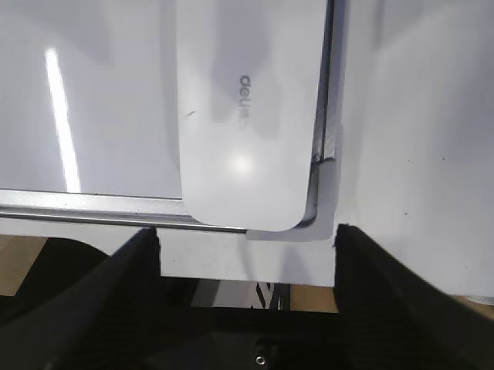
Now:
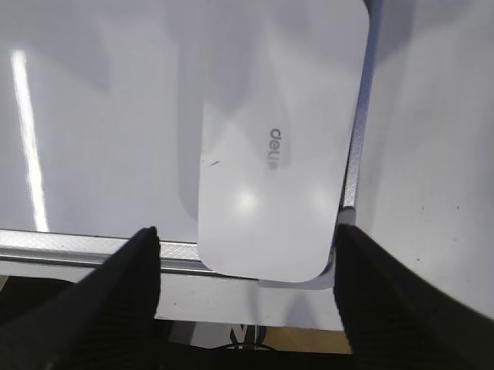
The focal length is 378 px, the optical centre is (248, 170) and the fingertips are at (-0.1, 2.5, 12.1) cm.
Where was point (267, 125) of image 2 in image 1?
[236, 73]
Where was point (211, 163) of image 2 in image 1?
[188, 113]
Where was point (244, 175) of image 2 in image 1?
[219, 125]
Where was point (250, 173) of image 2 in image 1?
[224, 123]
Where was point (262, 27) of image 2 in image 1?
out of view
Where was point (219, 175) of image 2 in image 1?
[196, 127]
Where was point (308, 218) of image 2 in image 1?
[282, 166]
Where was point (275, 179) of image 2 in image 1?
[248, 128]
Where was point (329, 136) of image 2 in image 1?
[296, 81]
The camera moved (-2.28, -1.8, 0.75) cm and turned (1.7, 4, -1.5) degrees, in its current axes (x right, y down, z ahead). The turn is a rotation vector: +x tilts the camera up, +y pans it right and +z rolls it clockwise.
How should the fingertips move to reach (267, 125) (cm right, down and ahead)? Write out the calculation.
In image 1: (236, 73)
Lens distortion: small
Without the rotation = (236, 73) rotated by (-1.7, -4, 1.5) degrees = (212, 84)
Shift in x = 212 - 267 = -55 px
Pixels from centre = 212 - 248 = -36 px
Depth = (focal length × move right - pixels from centre × move ahead) / shift = (378 × (-2.28) - (-36) × 0.75) / (-55) = (-861.84 - (-27)) / (-55) = -834.84 / (-55) = 15.2 cm
Right of the camera = (x - centre x) × depth / focal length = (267 - 248) × 15.2 / 378 = 0.8 cm
Down from the camera = (y - centre y) × depth / focal length = (125 - 170) × 15.2 / 378 = -1.8 cm
Offset = (right, down, depth) - fingertips = (0.8, -1.8, 15.2) - (-0.1, 2.5, 12.1) = (0.9, -4.3, 3.1) cm
Between the fingers? no
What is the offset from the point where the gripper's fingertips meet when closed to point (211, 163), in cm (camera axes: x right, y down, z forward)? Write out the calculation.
In image 1: (188, 113)
Lens distortion: small
Without the rotation = (188, 113) rotated by (-1.7, -4, 1.5) degrees = (162, 122)
Shift in x = 162 - 211 = -49 px
Pixels from centre = 162 - 248 = -86 px
Depth = (focal length × move right - pixels from centre × move ahead) / shift = (378 × (-2.28) - (-86) × 0.75) / (-49) = (-861.84 - (-64.5)) / (-49) = -797.34 / (-49) = 16.3 cm
Right of the camera = (x - centre x) × depth / focal length = (211 - 248) × 16.3 / 378 = -1.6 cm
Down from the camera = (y - centre y) × depth / focal length = (163 - 170) × 16.3 / 378 = -0.3 cm
Offset = (right, down, depth) - fingertips = (-1.6, -0.3, 16.3) - (-0.1, 2.5, 12.1) = (-1.5, -2.8, 4.2) cm
Between the fingers? no
